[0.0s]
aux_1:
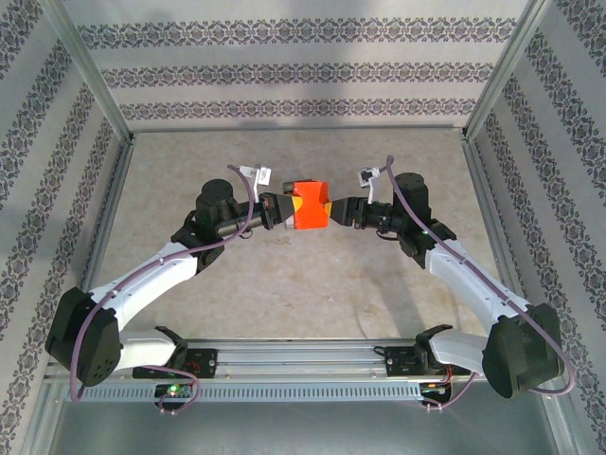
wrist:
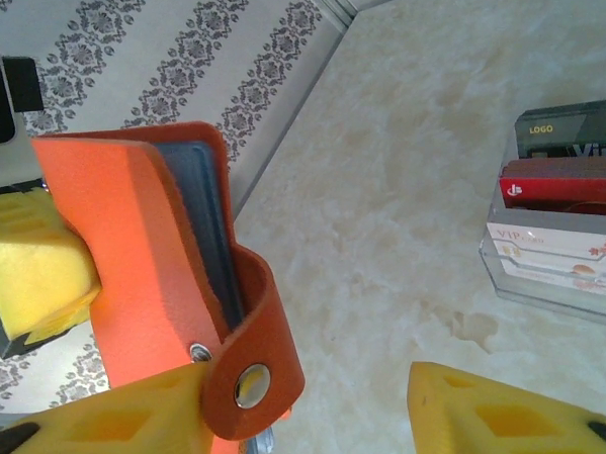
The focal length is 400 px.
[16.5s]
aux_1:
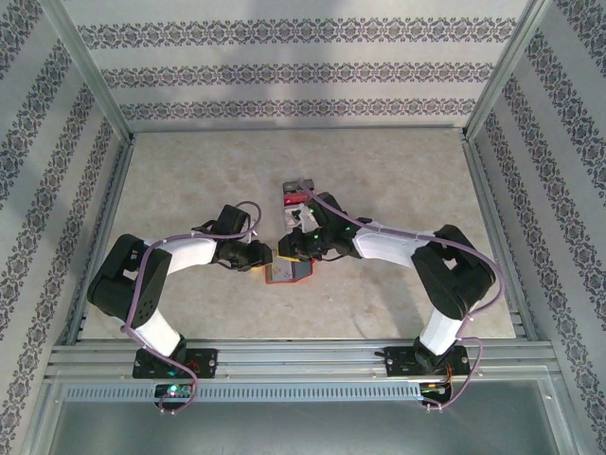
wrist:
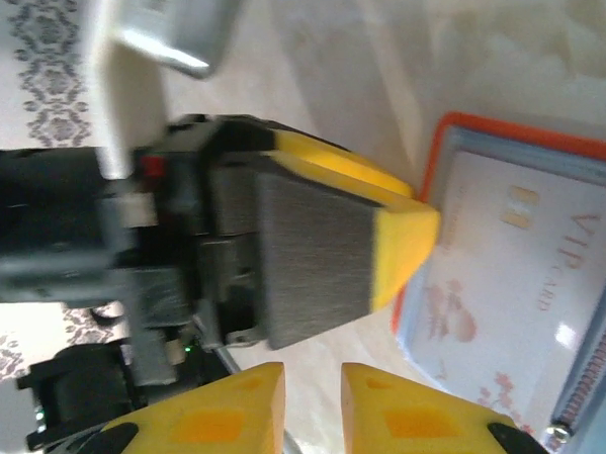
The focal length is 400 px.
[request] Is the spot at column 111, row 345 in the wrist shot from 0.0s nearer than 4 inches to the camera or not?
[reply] No.
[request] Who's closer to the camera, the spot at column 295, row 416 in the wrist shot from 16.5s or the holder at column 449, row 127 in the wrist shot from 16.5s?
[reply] holder at column 449, row 127 in the wrist shot from 16.5s
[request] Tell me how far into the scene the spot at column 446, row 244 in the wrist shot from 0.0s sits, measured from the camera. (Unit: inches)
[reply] 14.5
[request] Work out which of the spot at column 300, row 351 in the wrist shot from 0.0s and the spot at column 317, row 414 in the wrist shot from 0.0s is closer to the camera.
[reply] spot at column 317, row 414 in the wrist shot from 0.0s
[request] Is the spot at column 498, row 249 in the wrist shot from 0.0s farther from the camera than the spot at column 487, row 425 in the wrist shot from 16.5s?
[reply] Yes.
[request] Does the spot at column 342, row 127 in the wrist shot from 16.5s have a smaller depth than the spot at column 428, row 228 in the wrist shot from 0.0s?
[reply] Yes.
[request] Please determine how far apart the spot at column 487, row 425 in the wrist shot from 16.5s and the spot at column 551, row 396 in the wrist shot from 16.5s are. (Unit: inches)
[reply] 3.0
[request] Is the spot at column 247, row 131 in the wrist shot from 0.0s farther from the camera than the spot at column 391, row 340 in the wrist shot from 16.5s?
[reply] Yes.
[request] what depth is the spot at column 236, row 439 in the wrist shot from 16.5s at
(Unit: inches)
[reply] 2.4
